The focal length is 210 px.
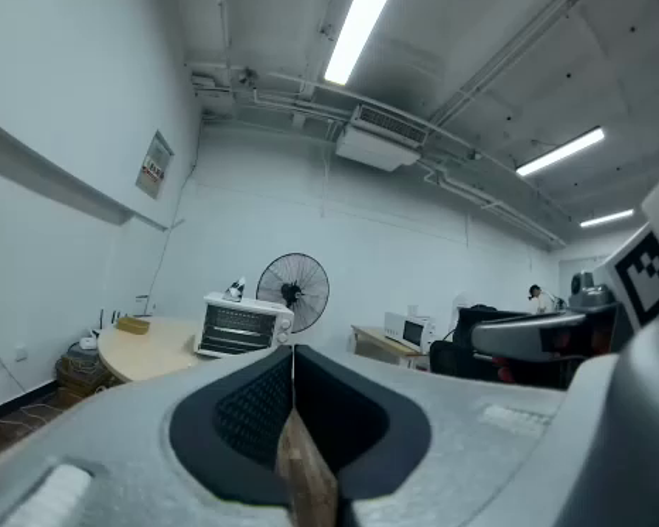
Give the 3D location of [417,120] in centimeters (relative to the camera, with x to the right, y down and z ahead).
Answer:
(99.8, -149.2, 197.0)

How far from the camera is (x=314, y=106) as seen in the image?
6.816 feet

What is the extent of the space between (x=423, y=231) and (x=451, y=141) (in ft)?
4.467

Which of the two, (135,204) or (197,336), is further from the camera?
(135,204)

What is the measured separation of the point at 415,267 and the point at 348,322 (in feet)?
4.095

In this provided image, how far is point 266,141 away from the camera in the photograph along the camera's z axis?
246.8 centimetres

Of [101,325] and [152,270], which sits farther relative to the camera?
[152,270]

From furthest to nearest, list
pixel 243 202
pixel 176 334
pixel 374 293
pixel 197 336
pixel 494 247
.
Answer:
pixel 494 247 > pixel 374 293 > pixel 243 202 > pixel 176 334 > pixel 197 336

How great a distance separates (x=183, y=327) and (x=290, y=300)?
42.06 inches

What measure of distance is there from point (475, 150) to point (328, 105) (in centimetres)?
185.3

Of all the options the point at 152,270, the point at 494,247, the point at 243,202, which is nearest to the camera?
the point at 152,270

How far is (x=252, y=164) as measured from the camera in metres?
2.416

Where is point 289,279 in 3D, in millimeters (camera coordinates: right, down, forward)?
(-388, 155, 2057)

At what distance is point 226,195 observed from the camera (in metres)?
2.305

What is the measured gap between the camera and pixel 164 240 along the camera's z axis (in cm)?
202.3

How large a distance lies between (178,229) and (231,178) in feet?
2.941

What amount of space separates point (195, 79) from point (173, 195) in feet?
4.364

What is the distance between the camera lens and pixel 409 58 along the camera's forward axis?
1.571 metres

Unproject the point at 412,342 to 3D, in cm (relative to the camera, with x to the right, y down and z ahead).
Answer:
(69.2, 65.8, 173.2)

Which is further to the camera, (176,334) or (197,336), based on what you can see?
(176,334)

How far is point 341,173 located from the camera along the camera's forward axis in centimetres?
277.6

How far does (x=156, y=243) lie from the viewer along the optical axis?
6.106ft

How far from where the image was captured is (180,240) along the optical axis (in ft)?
6.842
